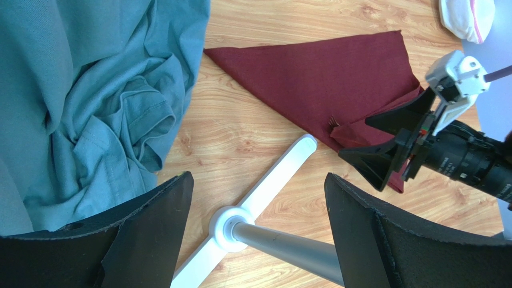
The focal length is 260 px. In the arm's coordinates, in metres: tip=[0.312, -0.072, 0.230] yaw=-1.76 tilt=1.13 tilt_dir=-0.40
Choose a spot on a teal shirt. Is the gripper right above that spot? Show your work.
Teal shirt: at (90, 90)
Going straight down, the gripper lands at: (190, 192)
Offset right in the image ≈ -0.124 m
Offset up in the image ≈ 0.106 m
Image right, in the arm's axes = (cos(yaw), sin(yaw)) = (cos(-1.76), sin(-1.76)) = (-0.188, -0.982)
Image up, in the arm's axes = (-sin(yaw), cos(yaw)) = (0.982, -0.188)
Move = offset right × image right + offset up × image up = -0.124 × (-0.188, -0.982) + 0.106 × (0.982, -0.188) = (0.127, 0.102) m
Target = tip + move = (0.312, -0.072) + (0.127, 0.102) = (0.439, 0.030) m
Length of the move = √(0.127² + 0.102²) = 0.163 m
Lined up (within 0.02 m)? 0.163 ≥ 0.02, so no
